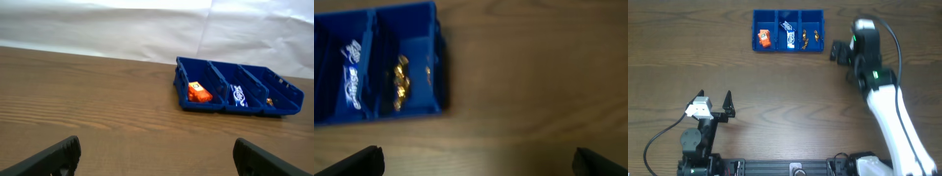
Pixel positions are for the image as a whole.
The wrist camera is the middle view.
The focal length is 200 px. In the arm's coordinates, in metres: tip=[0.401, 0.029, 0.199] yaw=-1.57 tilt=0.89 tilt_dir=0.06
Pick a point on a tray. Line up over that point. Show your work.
Tray: at (438, 65)
Going straight down, the gripper lands at: (490, 163)
Gap right in the picture ≈ -0.075 m
Gap up in the picture ≈ 0.130 m
Picture right, in the arm's axes = (cos(yaw), sin(yaw)) = (cos(-1.57), sin(-1.57)) = (0.001, -1.000)
Picture up, in the arm's axes = (-sin(yaw), cos(yaw)) = (1.000, 0.001)
Move = gap right × picture right + gap up × picture up = -0.075 × (0.001, -1.000) + 0.130 × (1.000, 0.001) = (0.130, 0.075) m
New position = tip + move = (0.401, 0.029) + (0.130, 0.075) = (0.531, 0.104) m
Distance to move = √(0.130² + 0.075²) = 0.150 m
Lined up to begin with (within 0.02 m)? 0.150 ≥ 0.02, so no
